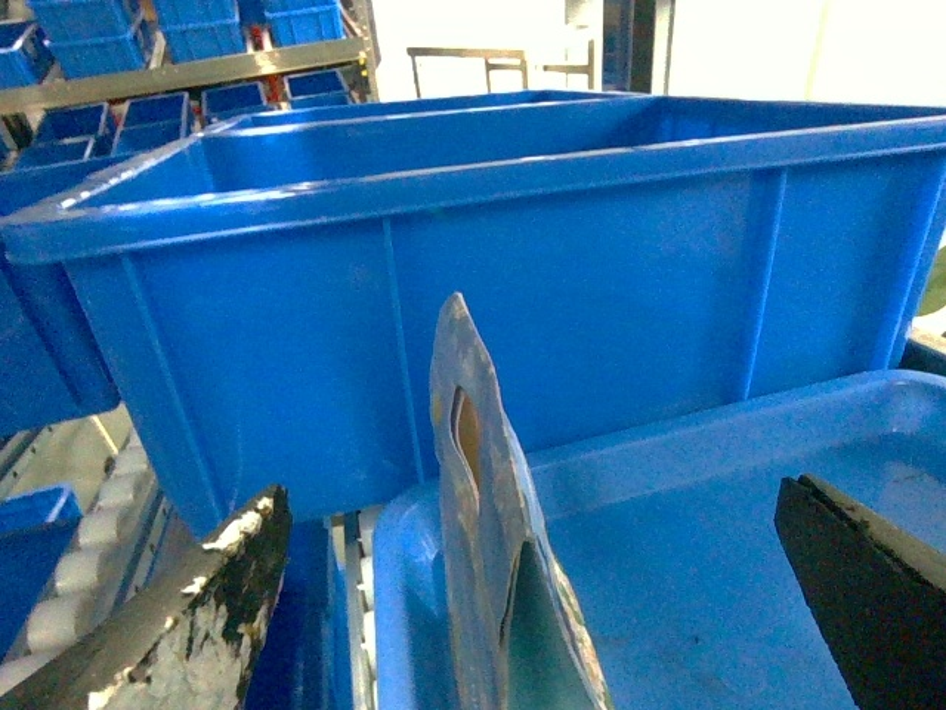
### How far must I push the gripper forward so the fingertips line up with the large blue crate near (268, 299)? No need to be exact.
Moving straight along its axis, the tool tip reaches the level of the large blue crate near (268, 299) after 15 centimeters.

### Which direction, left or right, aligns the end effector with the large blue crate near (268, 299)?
Relative to the gripper, the large blue crate near (268, 299) is on the left.

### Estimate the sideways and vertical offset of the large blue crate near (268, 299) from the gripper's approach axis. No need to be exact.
To line the gripper up with the large blue crate near (268, 299) in its own frame, it should move 10 centimeters left and 3 centimeters down.

